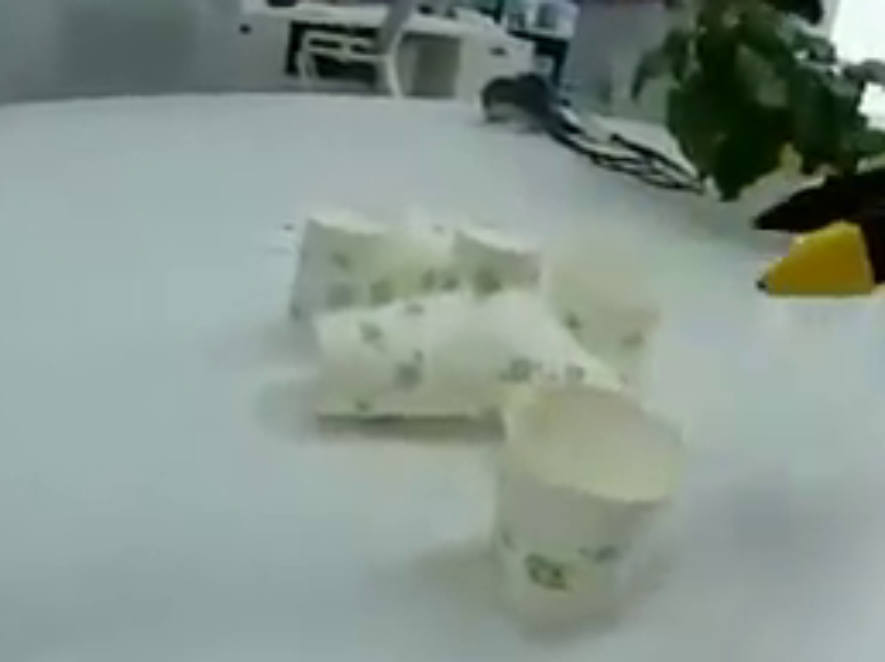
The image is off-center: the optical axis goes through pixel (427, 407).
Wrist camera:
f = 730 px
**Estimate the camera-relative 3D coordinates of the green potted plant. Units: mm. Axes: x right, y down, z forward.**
[373, -344, 693]

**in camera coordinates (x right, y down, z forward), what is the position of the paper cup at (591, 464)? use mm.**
[61, 24, 260]

